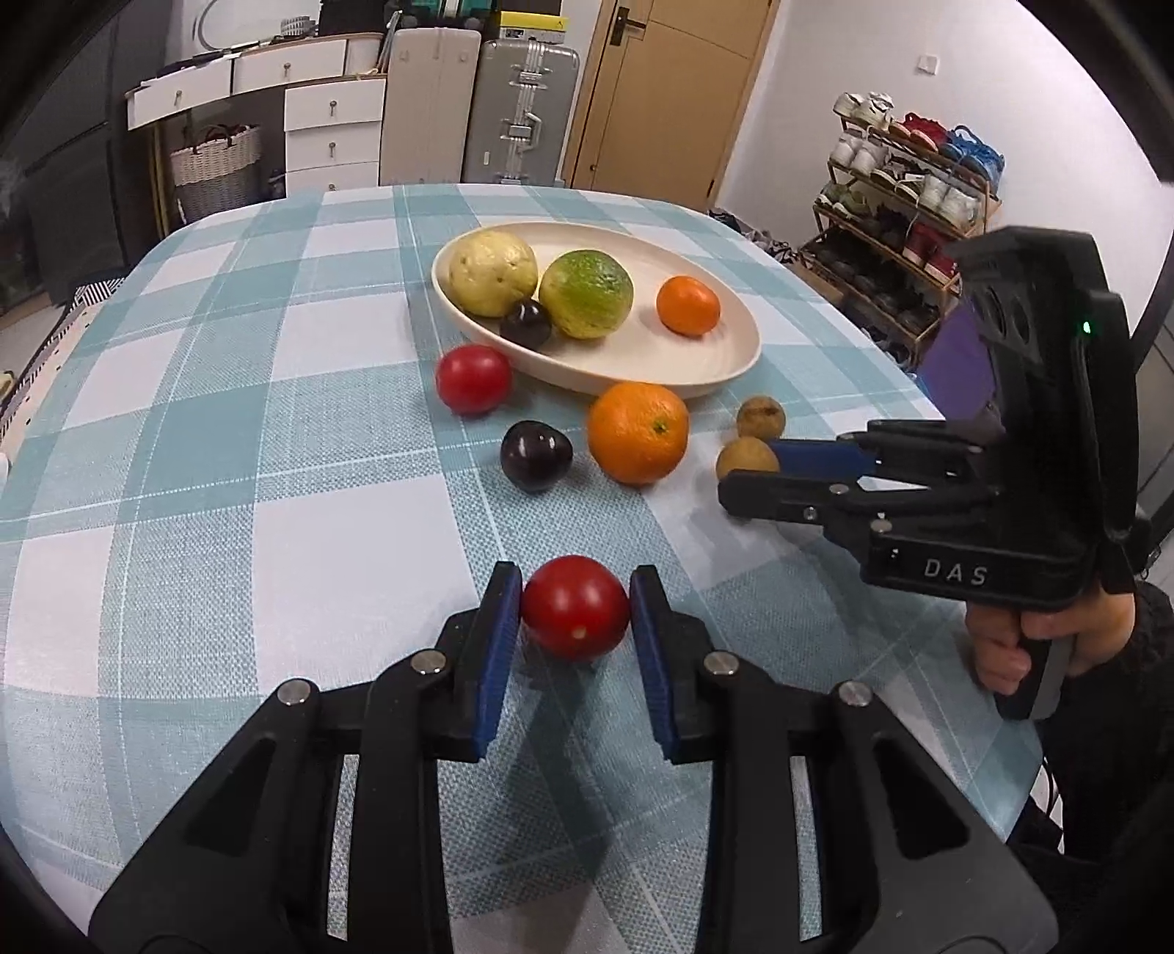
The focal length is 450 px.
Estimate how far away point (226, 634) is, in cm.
10.4
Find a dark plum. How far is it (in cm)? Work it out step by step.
Pixel: (536, 456)
Endpoints: (502, 440), (565, 474)
Size in pixels = sqrt((565 - 502)**2 + (474 - 440)**2) = 72 px
True size ~ 2.6 cm
Depth = focal length * true size / size in pixels = 450 * 2.6 / 72 = 16.2 cm
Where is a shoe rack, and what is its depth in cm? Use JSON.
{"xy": [910, 221], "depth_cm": 113.0}
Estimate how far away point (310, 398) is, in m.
0.18
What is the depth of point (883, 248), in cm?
119.7
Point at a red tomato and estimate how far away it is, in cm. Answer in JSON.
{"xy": [574, 617], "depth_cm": 11.1}
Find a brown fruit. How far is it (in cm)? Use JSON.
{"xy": [745, 459], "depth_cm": 17.7}
